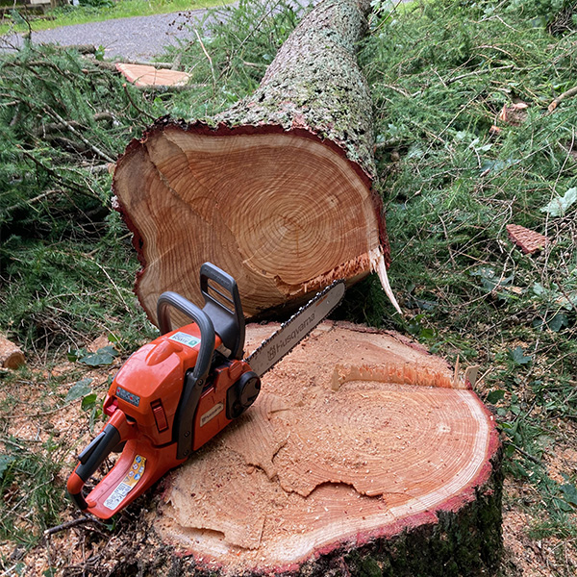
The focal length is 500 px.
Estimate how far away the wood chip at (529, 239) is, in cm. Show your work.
Endpoints: (505, 226), (546, 244)
Real size ≈ 25.7 cm
Apparent size = √((546 - 505)² + (244 - 226)²) = 45 px
Depth = focal length × real size / apparent size = 500 × 25.7 / 45 = 285.6 cm
